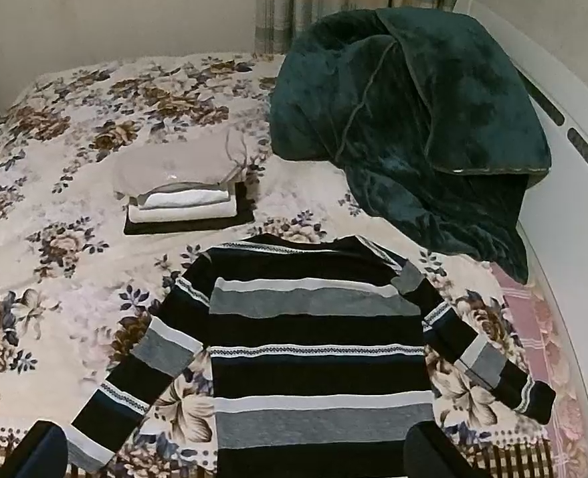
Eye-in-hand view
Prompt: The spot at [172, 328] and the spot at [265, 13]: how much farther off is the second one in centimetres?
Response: about 88.4 cm

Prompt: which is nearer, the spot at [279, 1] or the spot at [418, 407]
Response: the spot at [418, 407]

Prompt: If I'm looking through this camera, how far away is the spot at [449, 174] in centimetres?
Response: about 109.0 cm

